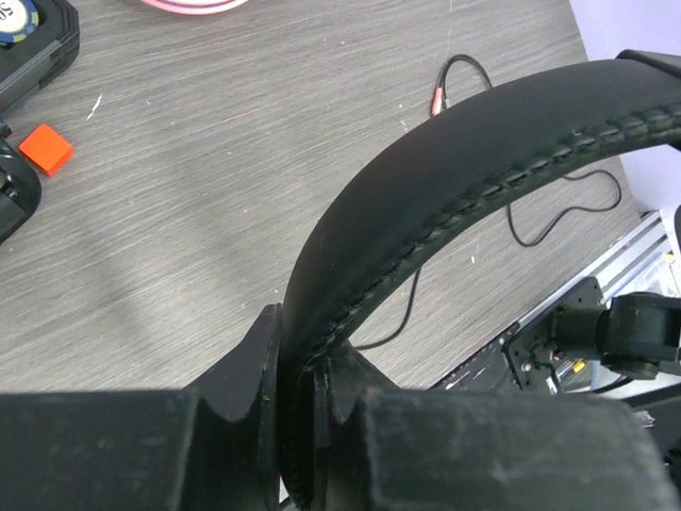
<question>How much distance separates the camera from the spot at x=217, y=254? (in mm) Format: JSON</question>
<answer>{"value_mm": 395}</answer>
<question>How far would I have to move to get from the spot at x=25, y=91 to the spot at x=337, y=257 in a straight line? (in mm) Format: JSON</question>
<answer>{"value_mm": 331}</answer>
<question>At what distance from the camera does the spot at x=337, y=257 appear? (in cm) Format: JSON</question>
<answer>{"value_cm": 8.6}</answer>
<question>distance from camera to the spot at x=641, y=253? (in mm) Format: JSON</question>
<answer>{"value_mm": 736}</answer>
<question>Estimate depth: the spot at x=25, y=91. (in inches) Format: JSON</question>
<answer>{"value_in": 11.9}</answer>
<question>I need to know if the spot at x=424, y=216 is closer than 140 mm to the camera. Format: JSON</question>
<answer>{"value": true}</answer>
